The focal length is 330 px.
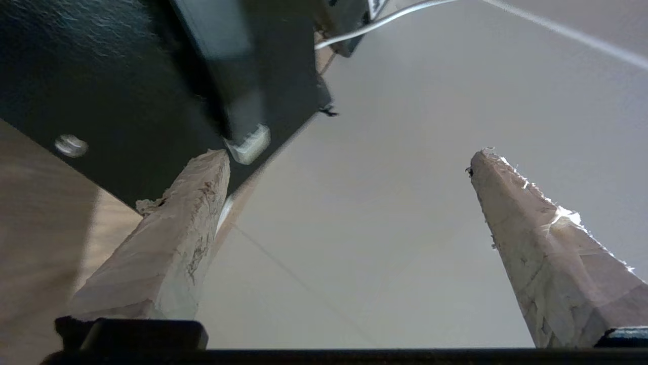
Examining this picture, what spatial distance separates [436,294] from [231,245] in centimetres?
37.1

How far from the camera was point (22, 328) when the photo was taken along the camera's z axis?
35.8 centimetres

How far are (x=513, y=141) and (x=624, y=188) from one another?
0.146 m

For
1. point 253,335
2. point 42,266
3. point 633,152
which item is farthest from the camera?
point 253,335

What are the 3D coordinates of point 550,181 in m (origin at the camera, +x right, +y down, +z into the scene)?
(0.315, -0.006, 0.454)

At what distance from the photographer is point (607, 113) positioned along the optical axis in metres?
0.435

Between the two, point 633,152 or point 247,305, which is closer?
point 633,152

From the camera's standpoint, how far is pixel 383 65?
53.9 cm

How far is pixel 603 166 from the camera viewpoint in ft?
1.424

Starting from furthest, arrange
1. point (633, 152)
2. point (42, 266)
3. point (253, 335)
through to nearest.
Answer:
point (253, 335) → point (633, 152) → point (42, 266)

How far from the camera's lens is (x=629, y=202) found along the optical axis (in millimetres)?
422

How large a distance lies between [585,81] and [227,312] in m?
0.682

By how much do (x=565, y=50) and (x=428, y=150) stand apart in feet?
0.753

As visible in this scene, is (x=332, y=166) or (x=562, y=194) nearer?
(x=562, y=194)

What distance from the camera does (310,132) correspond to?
57.5 centimetres

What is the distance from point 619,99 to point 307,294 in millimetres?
537

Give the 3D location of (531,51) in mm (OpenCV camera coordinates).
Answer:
(298, -193, 468)

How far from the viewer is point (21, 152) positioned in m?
0.259

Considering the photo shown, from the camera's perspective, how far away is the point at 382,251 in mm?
523

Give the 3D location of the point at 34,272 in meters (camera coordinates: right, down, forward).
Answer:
(-0.296, 0.088, 0.328)

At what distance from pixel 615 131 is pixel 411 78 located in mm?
283

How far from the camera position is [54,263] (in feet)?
1.118

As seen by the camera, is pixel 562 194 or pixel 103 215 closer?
pixel 103 215
